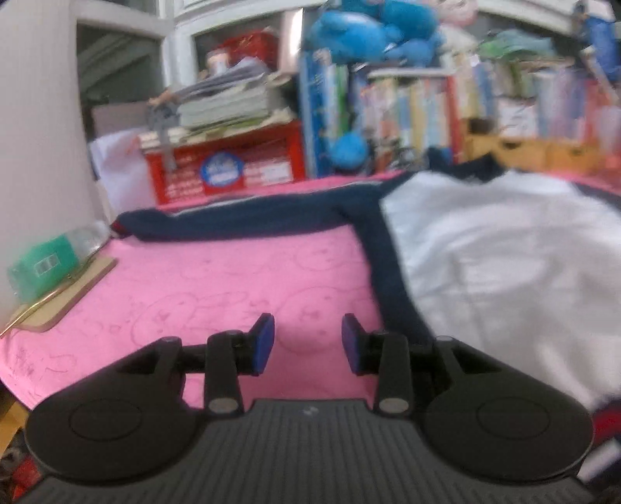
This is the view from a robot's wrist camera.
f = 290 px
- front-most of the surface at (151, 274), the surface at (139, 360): The surface at (139, 360)
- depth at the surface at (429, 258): 24.5 cm
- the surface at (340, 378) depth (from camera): 16.3 cm
